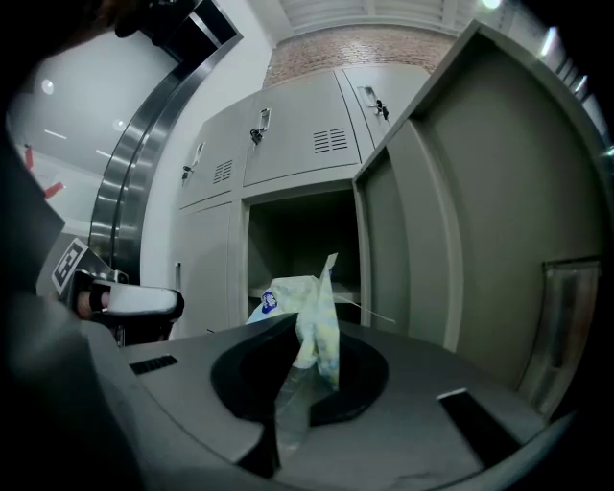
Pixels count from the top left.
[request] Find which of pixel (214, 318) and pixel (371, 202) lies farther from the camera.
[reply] Pixel (214, 318).
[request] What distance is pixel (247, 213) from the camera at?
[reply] 0.321 metres.
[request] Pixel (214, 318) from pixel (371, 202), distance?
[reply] 0.417 metres.
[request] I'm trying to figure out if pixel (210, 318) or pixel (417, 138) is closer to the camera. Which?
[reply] Pixel (417, 138).
